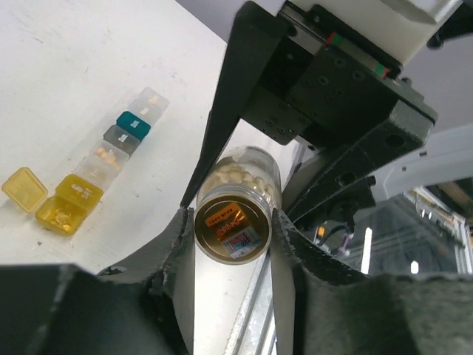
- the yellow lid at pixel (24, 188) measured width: 2.8 centimetres
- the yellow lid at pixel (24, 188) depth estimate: 26.5 centimetres
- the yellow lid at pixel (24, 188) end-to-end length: 4.0 centimetres
